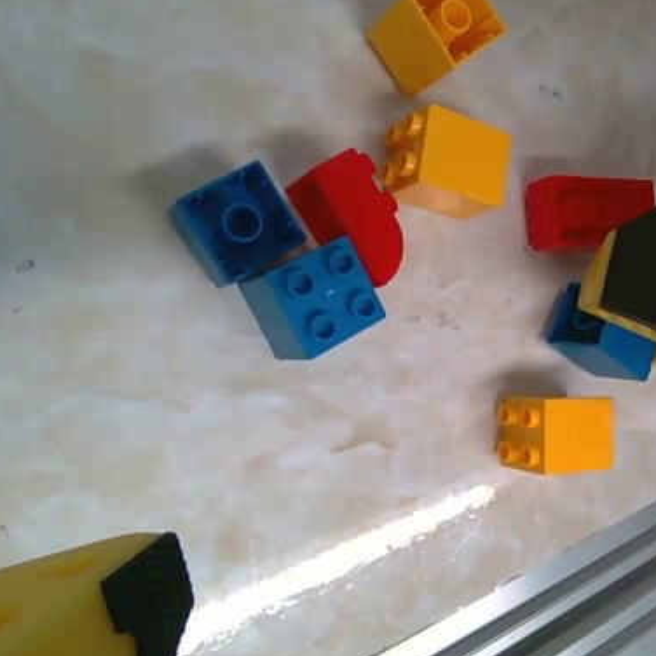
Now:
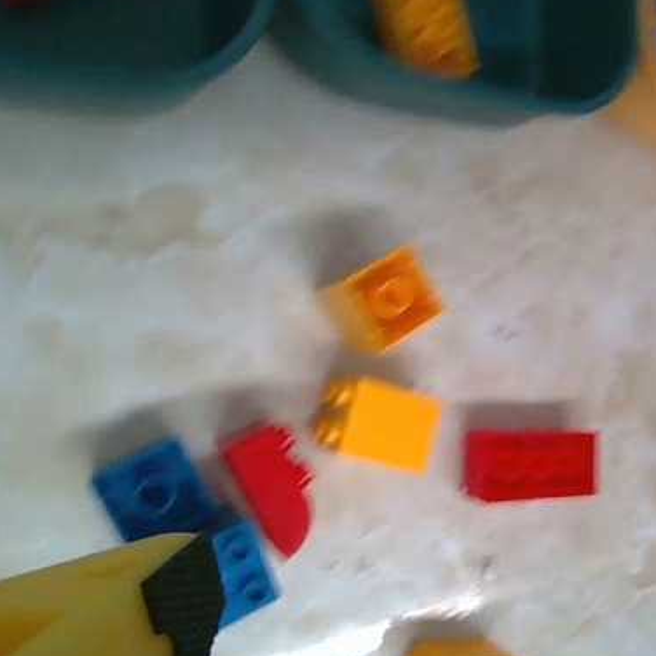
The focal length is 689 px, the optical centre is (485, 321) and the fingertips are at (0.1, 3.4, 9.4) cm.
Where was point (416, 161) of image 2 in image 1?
out of view
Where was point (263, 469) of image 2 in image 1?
[349, 192]
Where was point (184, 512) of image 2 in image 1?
[275, 240]
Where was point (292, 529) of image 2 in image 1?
[384, 256]
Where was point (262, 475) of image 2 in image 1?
[349, 198]
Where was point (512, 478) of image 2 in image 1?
[578, 225]
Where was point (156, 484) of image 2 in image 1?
[244, 207]
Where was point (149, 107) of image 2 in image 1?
out of view
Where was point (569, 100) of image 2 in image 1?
out of view
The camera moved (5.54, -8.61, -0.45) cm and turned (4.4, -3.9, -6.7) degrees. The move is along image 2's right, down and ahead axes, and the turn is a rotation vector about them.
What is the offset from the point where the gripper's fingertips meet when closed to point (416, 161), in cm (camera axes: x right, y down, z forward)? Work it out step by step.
Same point in image 1: out of view, so can't triangulate
Estimated depth: about 32.3 cm
Right of the camera = (x - centre x) * depth / focal length = (416 - 485) * 32.3 / 689 = -3.2 cm
Down from the camera = (y - centre y) * depth / focal length = (161 - 321) * 32.3 / 689 = -7.5 cm
From the fingertips = (right, down, depth) - fingertips = (-3.2, -7.5, 32.3) - (0.1, 3.4, 9.4) = (-3.3, -10.9, 22.9) cm
If I closed now, would that point be between the fingertips? no
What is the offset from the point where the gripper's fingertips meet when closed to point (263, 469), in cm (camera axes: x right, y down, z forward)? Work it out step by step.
Same point in image 1: (349, 192)
Lens distortion: small
Corrected for the turn = (349, 192) rotated by (-4.4, 3.9, 6.7) degrees = (411, 235)
Parallax in y = 235 - 469 = -234 px
Pixels from centre = 235 - 321 = -86 px
Depth = (focal length * move down - pixels from centre * move ahead) / parallax = (689 * (-8.61) - (-86) * (-0.45)) / (-234) = (-5932.29 - 38.7) / (-234) = -5970.99 / (-234) = 25.5 cm
Right of the camera = (x - centre x) * depth / focal length = (263 - 485) * 25.5 / 689 = -8.2 cm
Down from the camera = (y - centre y) * depth / focal length = (469 - 321) * 25.5 / 689 = 5.5 cm
From the fingertips = (right, down, depth) - fingertips = (-8.2, 5.5, 25.5) - (0.1, 3.4, 9.4) = (-8.3, 2.1, 16.1) cm
If I closed now, would that point be between the fingertips? no
